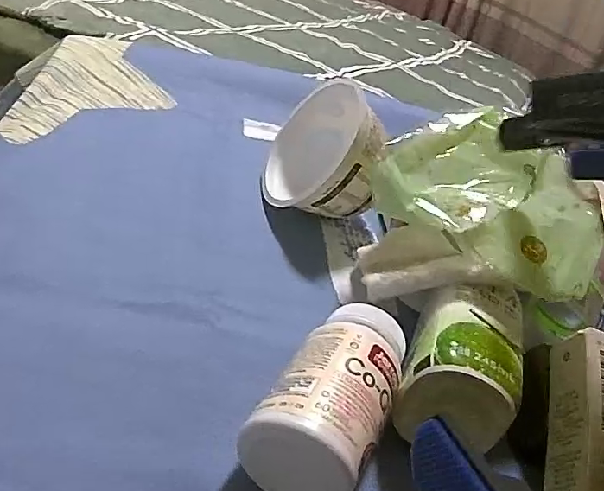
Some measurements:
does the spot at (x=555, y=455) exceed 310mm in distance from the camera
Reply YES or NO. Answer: NO
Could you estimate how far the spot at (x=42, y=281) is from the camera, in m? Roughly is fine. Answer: That's 0.24m.
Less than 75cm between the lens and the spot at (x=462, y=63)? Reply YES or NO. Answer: NO
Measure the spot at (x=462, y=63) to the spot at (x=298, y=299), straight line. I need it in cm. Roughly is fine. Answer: I'd say 174cm.
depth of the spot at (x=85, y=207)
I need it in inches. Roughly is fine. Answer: I'd estimate 12in.
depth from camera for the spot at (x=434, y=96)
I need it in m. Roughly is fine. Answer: Around 1.32m.
